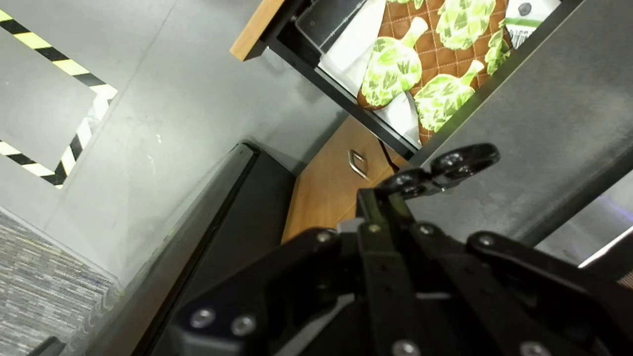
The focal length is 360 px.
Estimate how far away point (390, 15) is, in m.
0.42
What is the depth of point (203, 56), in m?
1.20
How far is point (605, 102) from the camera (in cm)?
37.8
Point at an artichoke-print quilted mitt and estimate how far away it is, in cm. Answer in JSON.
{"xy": [394, 68], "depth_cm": 44.0}
